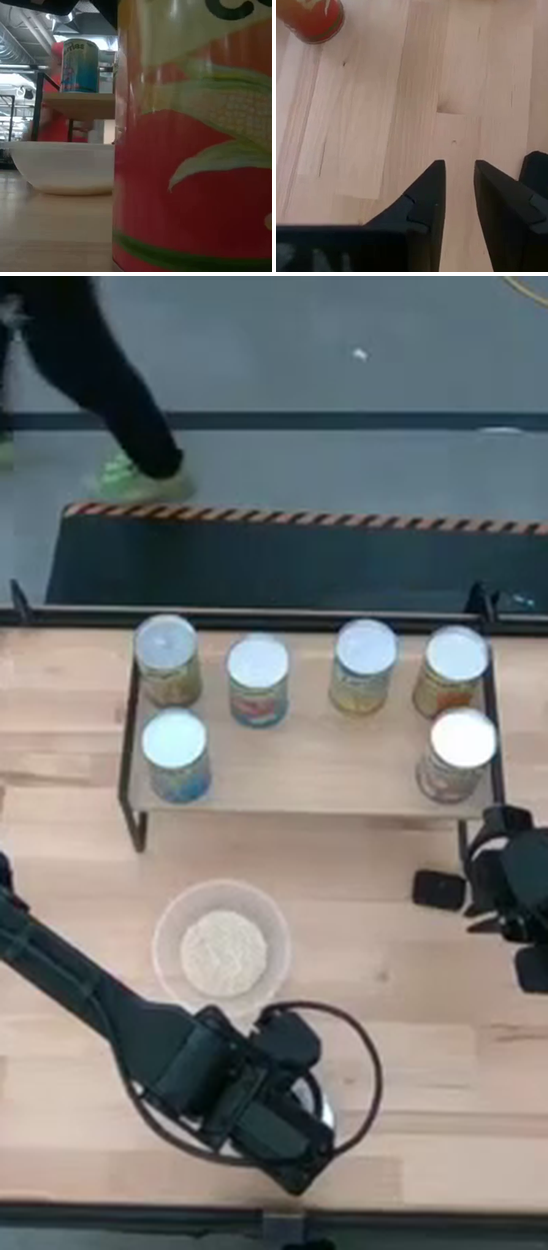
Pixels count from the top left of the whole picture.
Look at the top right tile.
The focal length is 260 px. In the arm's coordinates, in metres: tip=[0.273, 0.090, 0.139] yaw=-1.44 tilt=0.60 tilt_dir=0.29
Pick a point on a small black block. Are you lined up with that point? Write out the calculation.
Small black block: pixel (546, 177)
Spot straight below the gripper: (463, 186)
Gap right in the image ≈ 0.075 m
Gap up in the image ≈ 0.007 m
Image right, in the arm's axes = (cos(yaw), sin(yaw)) = (cos(-1.44), sin(-1.44)) = (0.130, -0.991)
Image up, in the arm's axes = (-sin(yaw), cos(yaw)) = (0.991, 0.130)
Move = gap right × image right + gap up × image up = 0.075 × (0.130, -0.991) + 0.007 × (0.991, 0.130) = (0.017, -0.073) m
Target = tip + move = (0.273, 0.090) + (0.017, -0.073) = (0.290, 0.017) m
Length of the move = √(0.017² + (-0.073)²) = 0.075 m
Lined up (within 0.02 m)? 0.075 ≥ 0.02, so no
